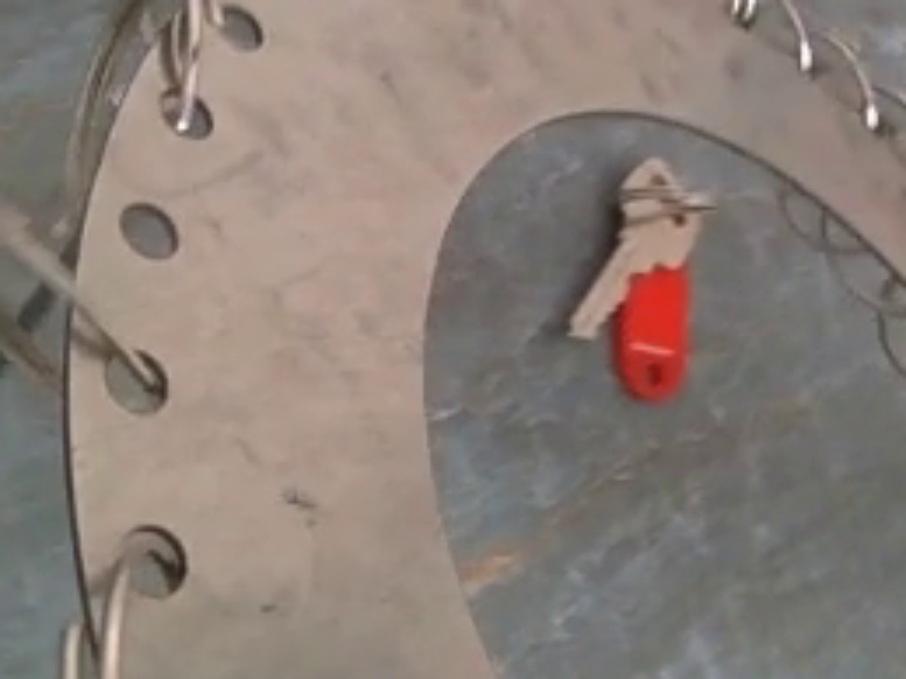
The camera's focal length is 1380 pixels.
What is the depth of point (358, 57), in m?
0.11
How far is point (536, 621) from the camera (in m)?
0.28
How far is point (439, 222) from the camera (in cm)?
10.6
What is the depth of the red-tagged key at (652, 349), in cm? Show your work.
Actual size: about 3.0 cm
Opposite edges: (652, 271), (652, 400)
Size in pixels = 400 - 271 = 129 px
Depth = focal length * actual size / size in pixels = 1380 * 3.0 / 129 = 32.1 cm
